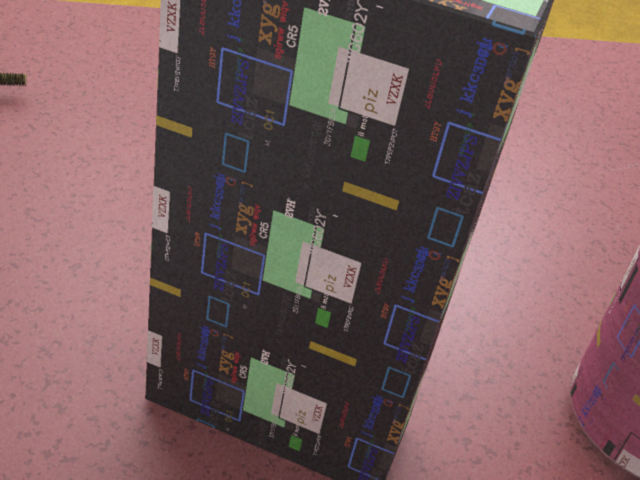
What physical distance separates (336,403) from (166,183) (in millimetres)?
94

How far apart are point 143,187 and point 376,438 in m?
0.202

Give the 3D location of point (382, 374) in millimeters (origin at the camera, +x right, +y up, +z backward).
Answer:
(20, -43, -267)

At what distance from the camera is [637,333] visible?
11.99 inches

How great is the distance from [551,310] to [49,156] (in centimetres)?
26.6

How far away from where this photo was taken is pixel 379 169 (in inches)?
8.88

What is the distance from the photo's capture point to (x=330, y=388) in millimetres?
280

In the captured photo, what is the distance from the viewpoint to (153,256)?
276 mm

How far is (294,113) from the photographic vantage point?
22.6cm

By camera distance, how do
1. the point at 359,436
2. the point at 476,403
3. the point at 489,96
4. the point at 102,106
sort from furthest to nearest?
the point at 102,106, the point at 476,403, the point at 359,436, the point at 489,96

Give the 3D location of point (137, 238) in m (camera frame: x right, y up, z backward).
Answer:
(-0.086, 0.001, -0.395)

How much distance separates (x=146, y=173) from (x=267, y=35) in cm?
23.5

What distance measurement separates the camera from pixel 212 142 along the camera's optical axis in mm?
241

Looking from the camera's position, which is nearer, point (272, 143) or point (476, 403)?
point (272, 143)

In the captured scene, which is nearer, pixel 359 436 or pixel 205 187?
pixel 205 187

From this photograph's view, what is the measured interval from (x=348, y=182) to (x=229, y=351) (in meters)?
0.088

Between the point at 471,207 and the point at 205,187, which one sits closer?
the point at 471,207

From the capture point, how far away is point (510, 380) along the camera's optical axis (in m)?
0.361

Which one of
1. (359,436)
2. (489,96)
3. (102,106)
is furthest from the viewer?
(102,106)

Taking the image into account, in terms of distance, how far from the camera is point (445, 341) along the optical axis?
14.70 inches

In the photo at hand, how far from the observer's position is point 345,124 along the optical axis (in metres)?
0.222

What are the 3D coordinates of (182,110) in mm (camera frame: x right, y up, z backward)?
(-39, 37, -239)

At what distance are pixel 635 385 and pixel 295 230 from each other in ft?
0.492
